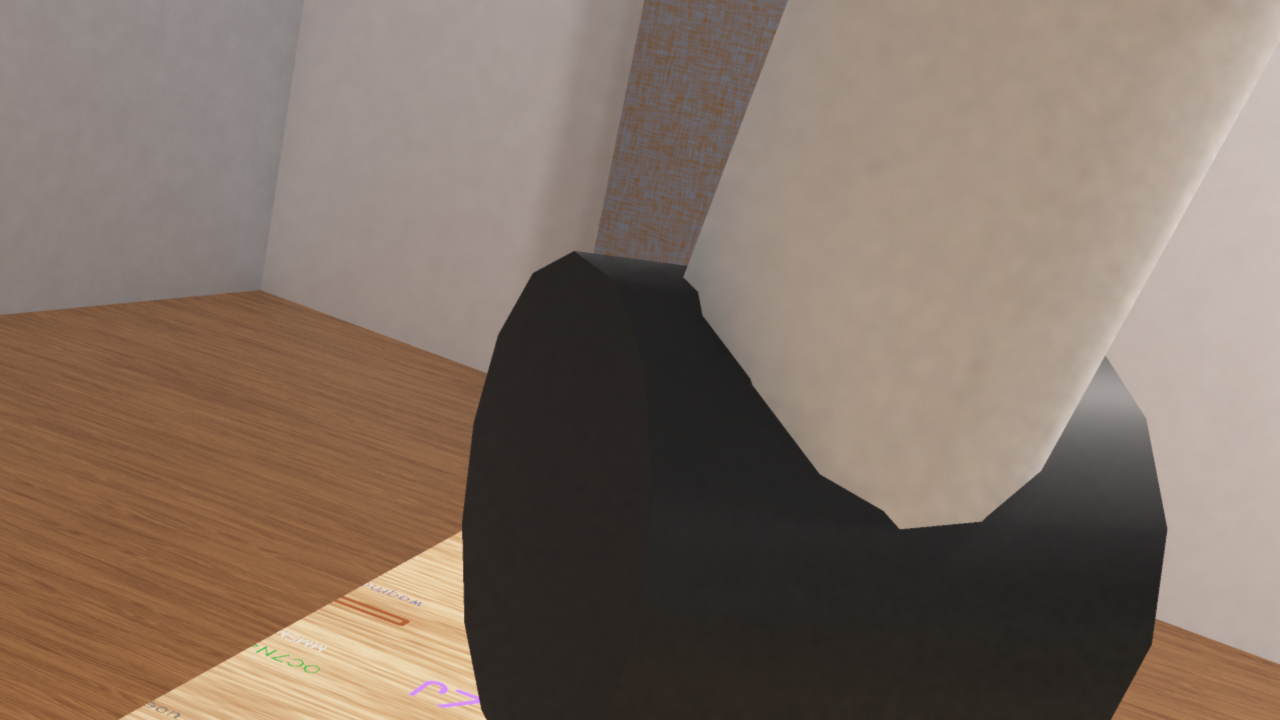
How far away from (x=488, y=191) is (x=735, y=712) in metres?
3.909

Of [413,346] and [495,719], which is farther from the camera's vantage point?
[413,346]

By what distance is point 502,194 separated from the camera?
161.40 inches

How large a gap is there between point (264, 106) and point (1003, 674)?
4290mm

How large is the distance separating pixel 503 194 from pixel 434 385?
54.5 centimetres

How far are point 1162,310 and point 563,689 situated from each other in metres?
3.221

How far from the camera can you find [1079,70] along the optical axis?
0.226 metres

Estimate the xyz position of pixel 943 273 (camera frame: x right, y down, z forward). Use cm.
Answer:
(4.8, -1.4, 24.4)

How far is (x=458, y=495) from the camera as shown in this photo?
126.68 inches

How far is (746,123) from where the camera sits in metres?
0.271

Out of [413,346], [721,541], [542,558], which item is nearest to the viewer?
[721,541]

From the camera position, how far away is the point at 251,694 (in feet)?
1.963

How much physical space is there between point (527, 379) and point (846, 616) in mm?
83

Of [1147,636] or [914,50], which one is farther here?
[1147,636]

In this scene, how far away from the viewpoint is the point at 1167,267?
3.277m

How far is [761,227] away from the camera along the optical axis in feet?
0.855

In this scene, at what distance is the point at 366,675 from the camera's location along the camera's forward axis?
2.076ft

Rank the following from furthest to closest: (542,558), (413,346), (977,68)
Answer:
(413,346) > (542,558) > (977,68)

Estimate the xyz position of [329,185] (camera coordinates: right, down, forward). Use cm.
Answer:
(-88.0, -49.4, 439.0)

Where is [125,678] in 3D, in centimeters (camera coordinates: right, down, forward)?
(-73.3, 45.4, 220.8)

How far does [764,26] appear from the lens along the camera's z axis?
3.436 meters

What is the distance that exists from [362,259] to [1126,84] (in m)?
4.226

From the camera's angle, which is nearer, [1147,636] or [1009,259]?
[1009,259]
